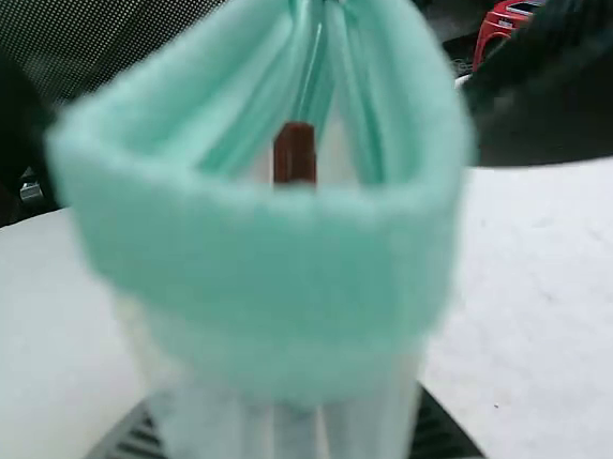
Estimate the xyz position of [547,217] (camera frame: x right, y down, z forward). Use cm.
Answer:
(17.1, -0.8, 34.5)

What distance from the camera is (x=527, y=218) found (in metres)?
0.35

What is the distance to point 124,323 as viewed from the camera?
325 millimetres

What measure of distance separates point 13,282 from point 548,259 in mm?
390

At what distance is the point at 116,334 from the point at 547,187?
33.0 cm

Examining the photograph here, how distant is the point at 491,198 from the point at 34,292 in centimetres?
35.2

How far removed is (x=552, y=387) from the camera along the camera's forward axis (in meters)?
0.24

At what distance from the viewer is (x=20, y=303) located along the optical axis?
356 millimetres

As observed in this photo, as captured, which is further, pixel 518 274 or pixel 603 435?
pixel 518 274

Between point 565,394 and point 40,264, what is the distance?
1.239 ft

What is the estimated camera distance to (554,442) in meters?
0.22

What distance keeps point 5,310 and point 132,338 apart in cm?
11.3

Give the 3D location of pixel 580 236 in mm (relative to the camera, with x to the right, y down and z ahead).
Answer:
(183, 5, 325)

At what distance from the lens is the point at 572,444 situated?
221 millimetres

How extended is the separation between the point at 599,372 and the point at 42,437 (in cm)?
29.9

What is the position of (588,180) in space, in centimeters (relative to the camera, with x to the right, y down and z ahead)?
(21.6, -3.8, 37.2)

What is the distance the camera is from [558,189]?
36.8cm

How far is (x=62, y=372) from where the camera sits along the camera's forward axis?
299 millimetres

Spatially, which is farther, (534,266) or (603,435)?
(534,266)

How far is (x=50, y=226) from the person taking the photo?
0.43 m
